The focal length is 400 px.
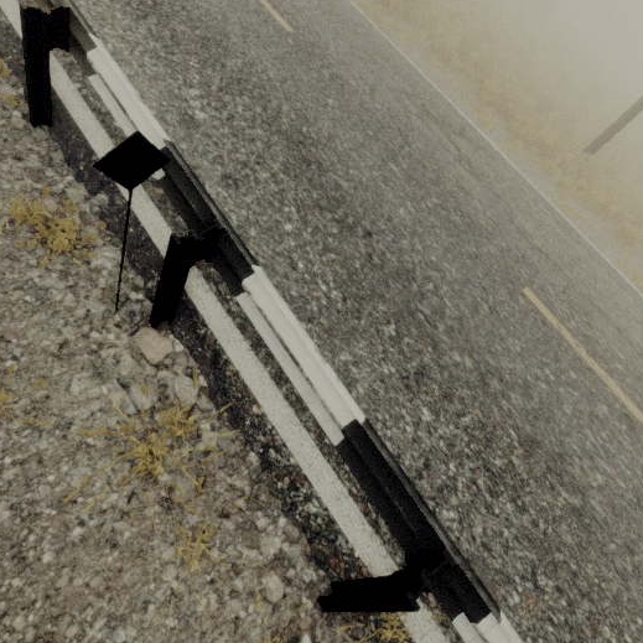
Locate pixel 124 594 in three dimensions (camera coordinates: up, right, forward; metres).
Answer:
(-1.31, -0.95, 2.05)

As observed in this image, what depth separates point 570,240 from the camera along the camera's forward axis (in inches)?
260

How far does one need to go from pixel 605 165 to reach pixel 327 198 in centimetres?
1180

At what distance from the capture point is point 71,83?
3460 mm

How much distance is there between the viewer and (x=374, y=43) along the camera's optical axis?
763 centimetres

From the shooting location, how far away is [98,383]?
248 cm

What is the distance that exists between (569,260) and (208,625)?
6.43m

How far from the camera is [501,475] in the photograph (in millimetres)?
3149

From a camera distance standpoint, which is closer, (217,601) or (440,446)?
(217,601)

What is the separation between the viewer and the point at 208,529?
2.33 meters

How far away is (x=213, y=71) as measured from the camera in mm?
4415

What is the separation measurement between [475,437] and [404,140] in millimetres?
4310

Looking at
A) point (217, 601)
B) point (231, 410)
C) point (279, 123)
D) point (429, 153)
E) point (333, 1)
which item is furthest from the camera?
point (333, 1)

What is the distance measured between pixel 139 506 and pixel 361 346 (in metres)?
1.82

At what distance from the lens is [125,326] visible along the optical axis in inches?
107

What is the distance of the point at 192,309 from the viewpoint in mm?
2855

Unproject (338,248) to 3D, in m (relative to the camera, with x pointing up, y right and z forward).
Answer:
(0.70, 0.17, 3.74)

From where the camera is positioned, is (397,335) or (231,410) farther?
(397,335)

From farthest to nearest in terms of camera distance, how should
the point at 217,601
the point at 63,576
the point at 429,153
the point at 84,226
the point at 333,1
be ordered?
1. the point at 333,1
2. the point at 429,153
3. the point at 84,226
4. the point at 217,601
5. the point at 63,576

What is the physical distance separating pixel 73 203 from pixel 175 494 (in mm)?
2131

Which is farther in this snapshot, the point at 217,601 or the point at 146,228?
the point at 146,228

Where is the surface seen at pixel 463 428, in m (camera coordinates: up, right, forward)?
(-0.86, 1.17, 3.24)

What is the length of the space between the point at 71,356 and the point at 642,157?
19780mm
